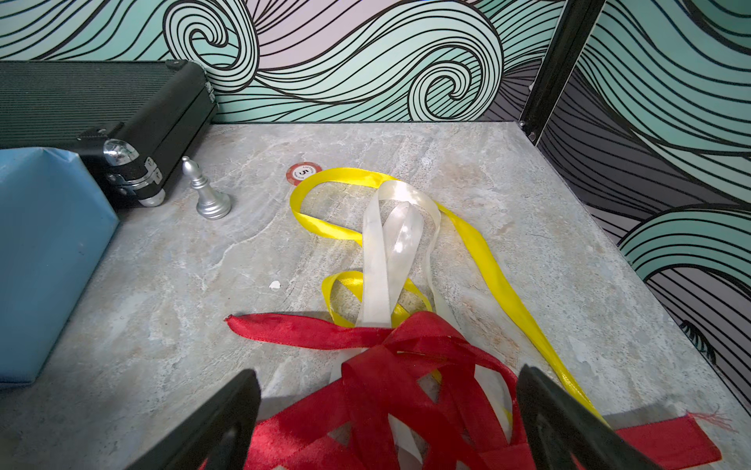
The off-center distance of the silver pawn from the gripper centerline is 16 cm left.
In the gripper's frame, the red ribbon near <376, 390> sits relative to its pointing line, up or down, at 5 cm down.
Measured sideways from the fingers, the position of the yellow ribbon near <358, 177> is 3 cm left.
